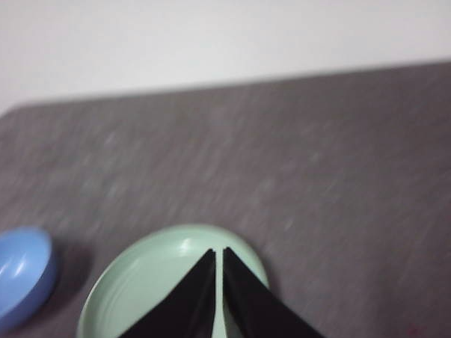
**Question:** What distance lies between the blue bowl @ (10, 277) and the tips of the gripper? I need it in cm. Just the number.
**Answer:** 43.0

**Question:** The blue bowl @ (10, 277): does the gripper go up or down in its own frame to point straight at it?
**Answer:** down

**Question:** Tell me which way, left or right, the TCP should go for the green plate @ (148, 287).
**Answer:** left

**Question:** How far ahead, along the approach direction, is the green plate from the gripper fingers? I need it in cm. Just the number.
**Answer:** 21.5

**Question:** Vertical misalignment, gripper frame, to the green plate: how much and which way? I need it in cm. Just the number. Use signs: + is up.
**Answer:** -18.7

